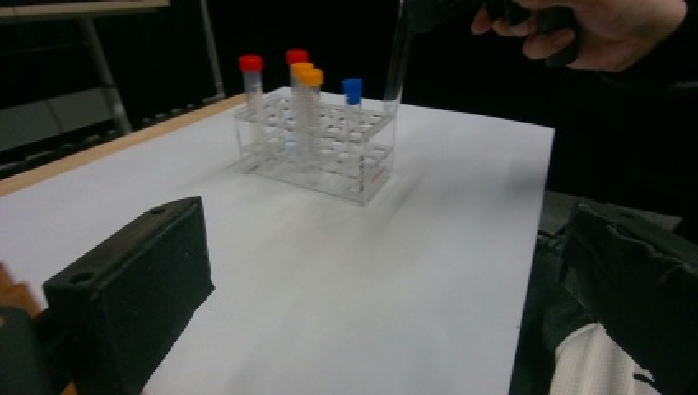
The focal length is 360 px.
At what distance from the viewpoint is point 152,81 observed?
225.1 cm

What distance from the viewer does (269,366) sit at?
210mm

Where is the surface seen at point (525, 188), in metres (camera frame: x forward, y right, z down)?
(0.381, 0.189, -0.010)

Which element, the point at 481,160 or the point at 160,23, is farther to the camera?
the point at 160,23

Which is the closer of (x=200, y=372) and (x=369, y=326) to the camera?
(x=200, y=372)

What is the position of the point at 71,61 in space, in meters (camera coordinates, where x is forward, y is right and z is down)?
(1.759, -1.377, -0.678)

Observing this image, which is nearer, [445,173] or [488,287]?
[488,287]

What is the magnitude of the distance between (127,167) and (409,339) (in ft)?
1.289

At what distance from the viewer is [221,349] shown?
0.721 ft

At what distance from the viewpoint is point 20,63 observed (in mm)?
1598

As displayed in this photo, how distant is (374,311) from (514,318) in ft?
0.306

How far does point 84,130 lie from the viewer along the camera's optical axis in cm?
198.0

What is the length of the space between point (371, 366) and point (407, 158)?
0.284 m

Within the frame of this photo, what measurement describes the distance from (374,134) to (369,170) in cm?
3.5

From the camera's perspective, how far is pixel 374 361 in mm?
212

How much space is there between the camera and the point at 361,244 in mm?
305

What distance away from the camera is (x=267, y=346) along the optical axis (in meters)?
0.222
